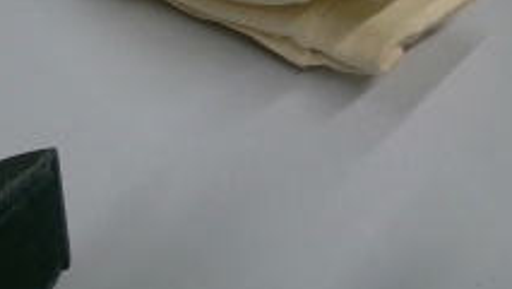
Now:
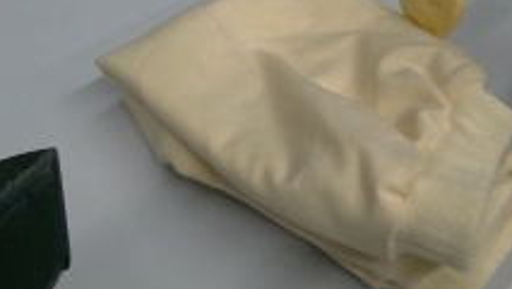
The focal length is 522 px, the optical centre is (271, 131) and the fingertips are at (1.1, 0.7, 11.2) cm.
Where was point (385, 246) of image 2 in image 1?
out of view
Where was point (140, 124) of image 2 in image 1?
out of view
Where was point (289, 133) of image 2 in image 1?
out of view
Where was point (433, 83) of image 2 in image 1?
out of view
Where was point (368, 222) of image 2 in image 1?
out of view
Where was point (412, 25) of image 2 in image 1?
out of view
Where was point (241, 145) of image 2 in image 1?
out of view
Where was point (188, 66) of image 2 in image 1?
out of view
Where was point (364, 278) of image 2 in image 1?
[288, 55]
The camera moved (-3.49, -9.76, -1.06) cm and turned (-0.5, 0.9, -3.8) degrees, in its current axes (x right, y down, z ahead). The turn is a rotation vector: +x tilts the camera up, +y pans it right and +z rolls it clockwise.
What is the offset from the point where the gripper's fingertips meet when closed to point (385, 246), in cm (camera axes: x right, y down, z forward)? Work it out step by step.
Match in image 1: out of view, so can't triangulate
Depth by eye: about 18.9 cm
Right of the camera = (x - centre x) * depth / focal length = (385 - 271) * 18.9 / 522 = 4.1 cm
Down from the camera = (y - centre y) * depth / focal length = (246 - 131) * 18.9 / 522 = 4.2 cm
Offset = (right, down, depth) - fingertips = (4.1, 4.2, 18.9) - (1.1, 0.7, 11.2) = (3.0, 3.5, 7.7) cm
Between the fingers? no
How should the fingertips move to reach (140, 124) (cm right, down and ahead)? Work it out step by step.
Match in image 1: out of view, so can't triangulate
Depth by eye: about 26.2 cm
Right of the camera = (x - centre x) * depth / focal length = (140 - 271) * 26.2 / 522 = -6.6 cm
Down from the camera = (y - centre y) * depth / focal length = (124 - 131) * 26.2 / 522 = -0.4 cm
Offset = (right, down, depth) - fingertips = (-6.6, -0.4, 26.2) - (1.1, 0.7, 11.2) = (-7.7, -1.1, 15.0) cm
Between the fingers? no
